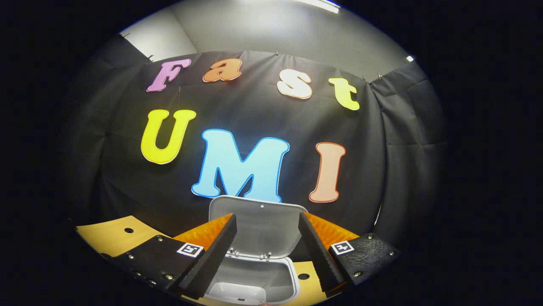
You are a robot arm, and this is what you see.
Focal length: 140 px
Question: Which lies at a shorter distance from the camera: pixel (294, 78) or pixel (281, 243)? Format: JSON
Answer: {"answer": "pixel (281, 243)"}

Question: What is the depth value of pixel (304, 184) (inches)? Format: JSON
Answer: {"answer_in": 20.1}

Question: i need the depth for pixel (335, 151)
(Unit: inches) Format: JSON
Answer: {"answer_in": 21.5}

